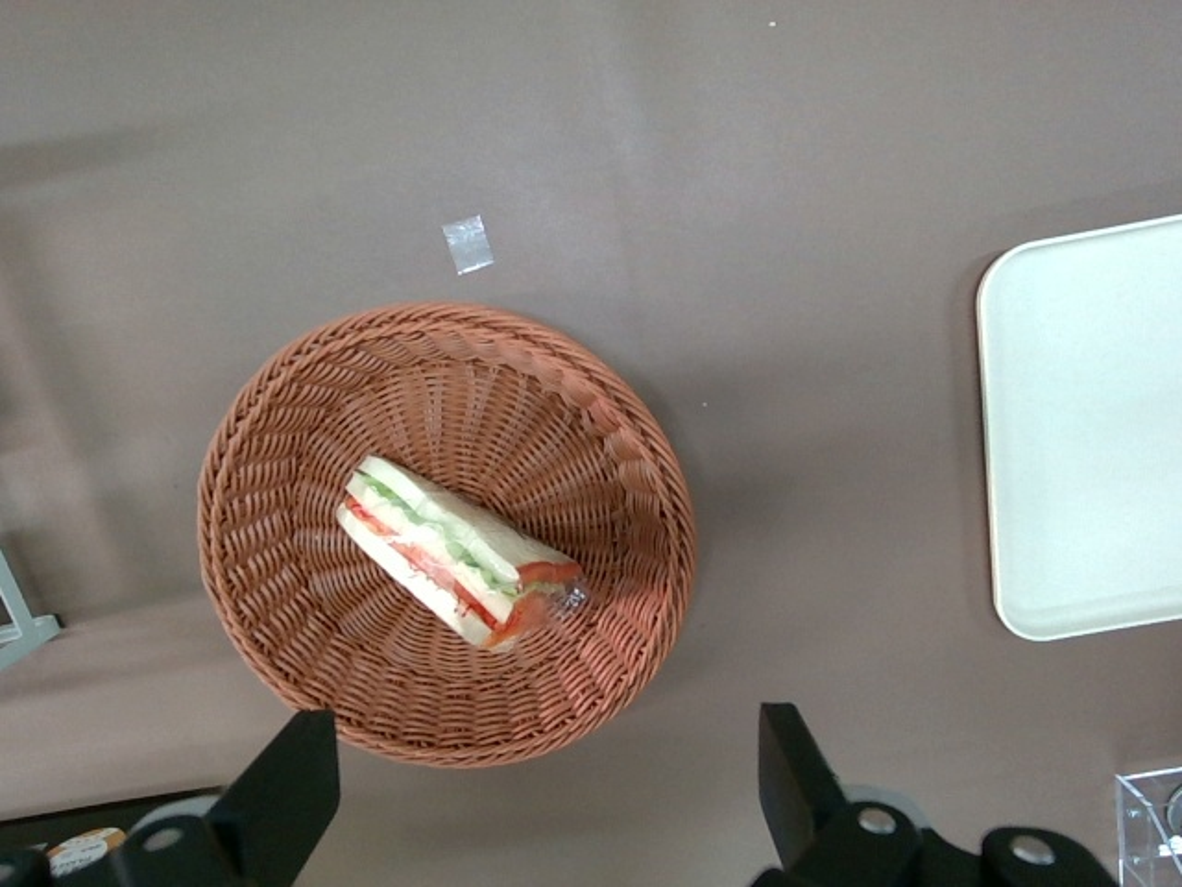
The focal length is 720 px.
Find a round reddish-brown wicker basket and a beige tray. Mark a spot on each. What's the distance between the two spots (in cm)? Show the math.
Round reddish-brown wicker basket: pixel (277, 462), depth ≈ 42.9 cm
Beige tray: pixel (1092, 424), depth ≈ 45.4 cm
Difference in the image plane ≈ 50.9 cm
Depth difference = 45.4 - 42.9 = 2.5 cm
Distance = √(difference in the image plane² + depth difference²) = √(50.9² + 2.5²) = 51.0 cm
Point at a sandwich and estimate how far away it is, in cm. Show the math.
Location: (455, 551)
Edge pixels: (429, 608), (484, 510)
Apparent size = √((484 - 429)² + (608 - 510)²) = 112 px
Physical size ≈ 6.4 cm
Depth = focal length × physical size / apparent size = 720 × 6.4 / 112 = 41.1 cm
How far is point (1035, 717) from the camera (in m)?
0.509
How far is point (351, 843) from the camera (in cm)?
54.3
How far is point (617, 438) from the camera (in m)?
0.415
